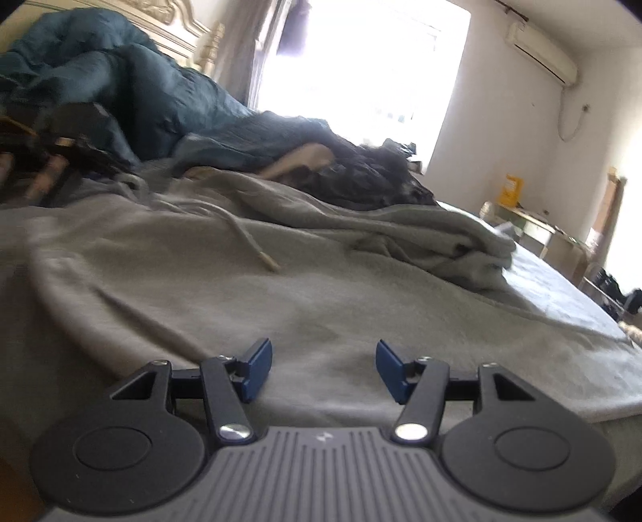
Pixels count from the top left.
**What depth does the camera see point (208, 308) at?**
The depth is 0.190 metres.

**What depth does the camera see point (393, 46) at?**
The depth is 2.208 metres.

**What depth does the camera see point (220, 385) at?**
The depth is 0.081 metres.

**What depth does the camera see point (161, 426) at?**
The depth is 0.057 metres.

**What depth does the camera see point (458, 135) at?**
The depth is 2.198 metres.

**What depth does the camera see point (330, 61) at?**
The depth is 2.290 metres.

